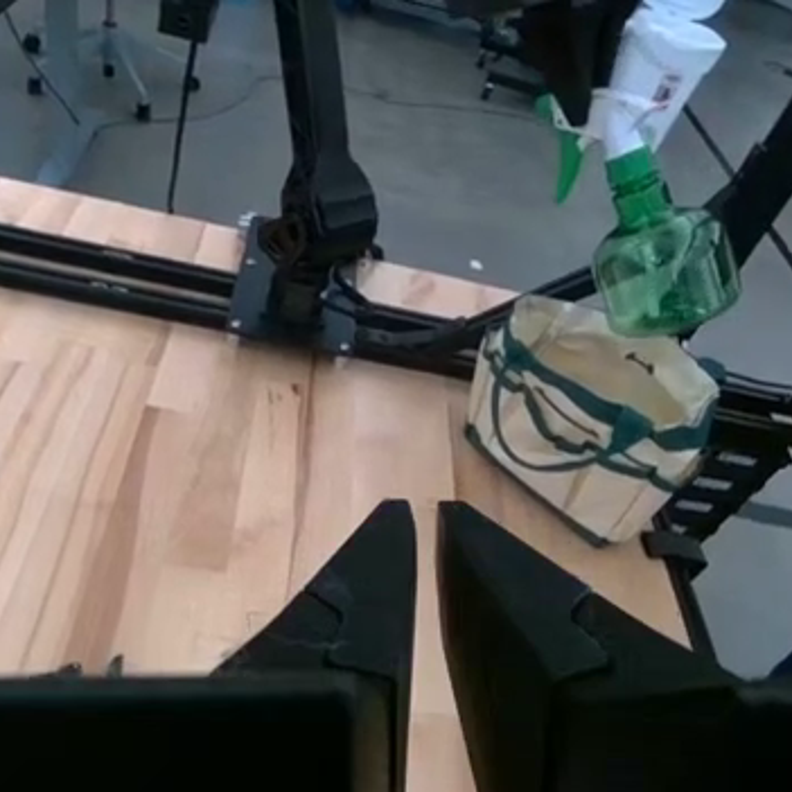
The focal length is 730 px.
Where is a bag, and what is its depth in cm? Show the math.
Position in the image: (592, 402)
Opposite edges: (502, 328), (684, 480)
Span in the image = sqrt((684 - 502)^2 + (480 - 328)^2) = 237 px
Real span ≈ 18.5 cm
Depth = focal length * real span / span in the image = 730 * 18.5 / 237 = 57.0 cm
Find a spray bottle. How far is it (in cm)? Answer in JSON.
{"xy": [666, 274], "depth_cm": 45.7}
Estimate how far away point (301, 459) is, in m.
0.631
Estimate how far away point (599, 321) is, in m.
0.645
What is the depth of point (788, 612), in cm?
182.4
